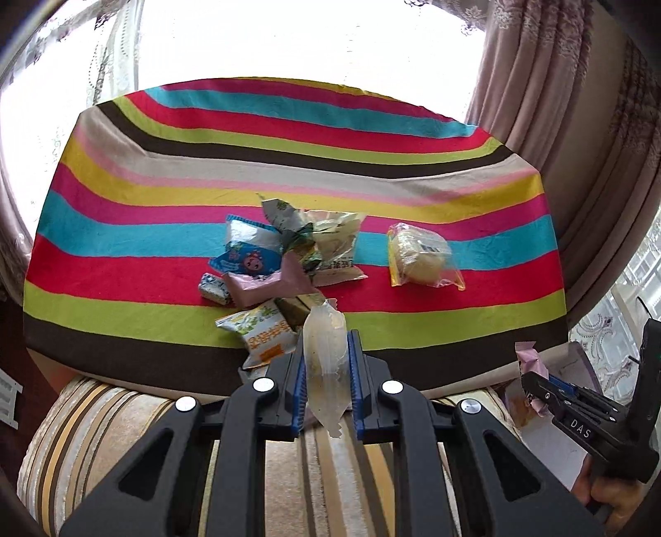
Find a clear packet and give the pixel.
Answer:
(324,355)

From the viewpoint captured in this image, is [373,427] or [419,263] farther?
[419,263]

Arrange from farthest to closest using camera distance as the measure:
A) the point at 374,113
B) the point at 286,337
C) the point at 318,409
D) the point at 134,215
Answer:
the point at 374,113
the point at 134,215
the point at 286,337
the point at 318,409

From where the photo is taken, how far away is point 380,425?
65 mm

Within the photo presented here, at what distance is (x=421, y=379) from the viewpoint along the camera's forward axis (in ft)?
0.71

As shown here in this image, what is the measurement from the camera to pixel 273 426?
6.4 centimetres

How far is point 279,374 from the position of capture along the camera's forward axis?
0.09m

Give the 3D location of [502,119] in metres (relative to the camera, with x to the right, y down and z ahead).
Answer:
(0.398, -0.361, 0.411)

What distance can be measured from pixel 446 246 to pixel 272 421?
29.2cm

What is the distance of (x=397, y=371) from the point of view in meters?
0.22

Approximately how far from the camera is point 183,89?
1.338 feet

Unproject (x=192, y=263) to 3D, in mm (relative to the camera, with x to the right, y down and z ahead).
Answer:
(-160, -12, 261)

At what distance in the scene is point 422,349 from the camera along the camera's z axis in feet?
0.79

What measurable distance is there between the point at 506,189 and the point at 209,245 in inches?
19.95

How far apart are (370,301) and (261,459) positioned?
0.745ft

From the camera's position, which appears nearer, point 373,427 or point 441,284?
point 373,427

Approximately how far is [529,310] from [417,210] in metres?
0.26

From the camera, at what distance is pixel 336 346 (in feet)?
0.35
